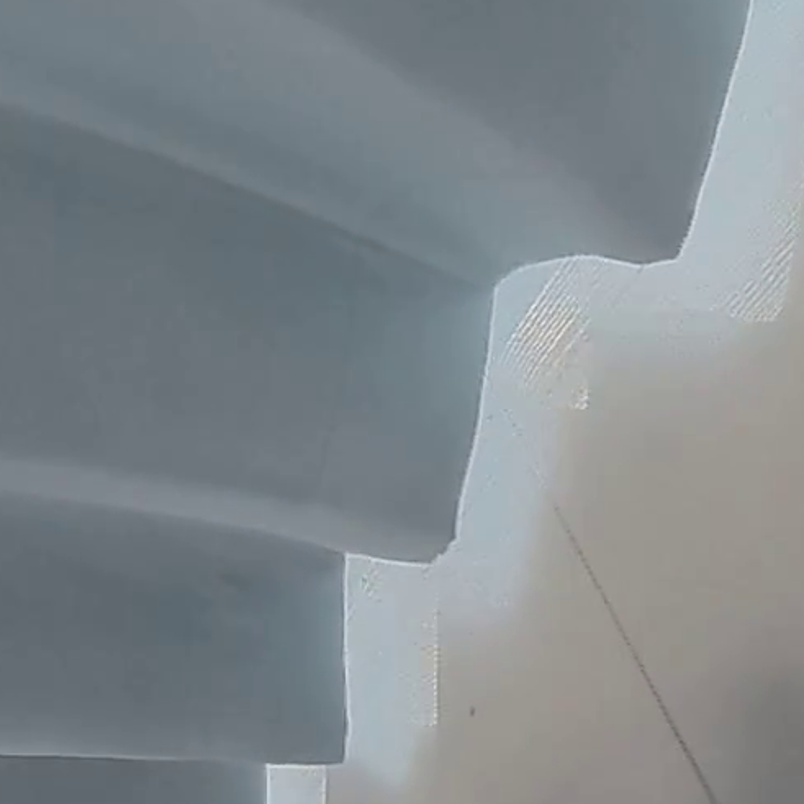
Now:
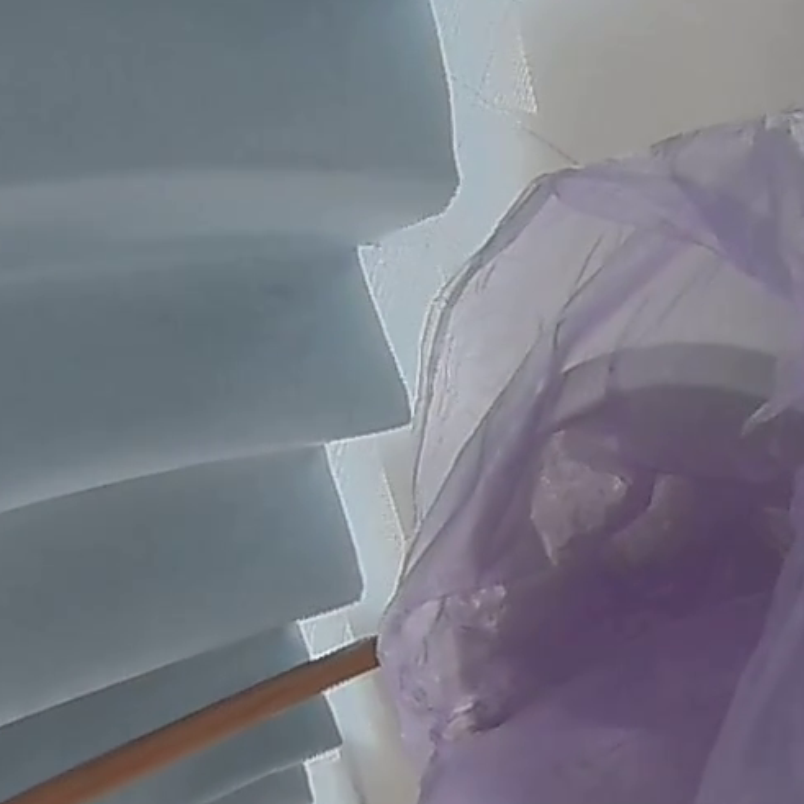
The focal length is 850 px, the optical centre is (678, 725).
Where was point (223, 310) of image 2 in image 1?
[165, 589]
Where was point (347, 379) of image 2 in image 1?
[293, 697]
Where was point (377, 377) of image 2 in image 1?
[323, 704]
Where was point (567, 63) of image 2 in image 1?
[613, 442]
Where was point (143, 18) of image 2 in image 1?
[113, 260]
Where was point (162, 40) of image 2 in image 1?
[129, 294]
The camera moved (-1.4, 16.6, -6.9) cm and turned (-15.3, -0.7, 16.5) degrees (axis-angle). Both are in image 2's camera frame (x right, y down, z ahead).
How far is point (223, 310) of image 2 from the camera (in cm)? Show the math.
Same point in image 1: (165, 589)
Lens distortion: too large to triangulate
Estimated depth: about 48.2 cm
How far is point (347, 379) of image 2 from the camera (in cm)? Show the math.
Same point in image 1: (293, 697)
Lens distortion: too large to triangulate
Estimated depth: about 55.4 cm
